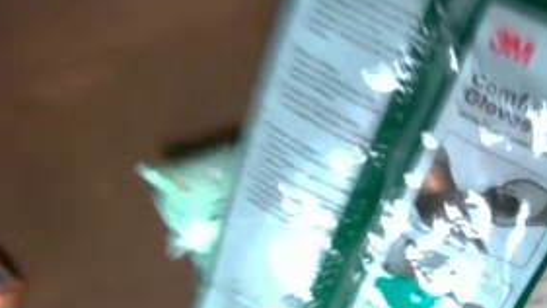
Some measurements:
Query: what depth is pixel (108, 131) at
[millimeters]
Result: 376 mm.
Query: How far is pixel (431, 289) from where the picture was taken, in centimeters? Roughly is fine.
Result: 25 cm.
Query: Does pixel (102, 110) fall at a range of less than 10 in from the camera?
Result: No.
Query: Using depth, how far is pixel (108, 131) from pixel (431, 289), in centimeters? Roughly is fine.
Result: 21 cm.
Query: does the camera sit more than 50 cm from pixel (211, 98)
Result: No.
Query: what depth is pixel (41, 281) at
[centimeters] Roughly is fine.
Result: 45 cm.
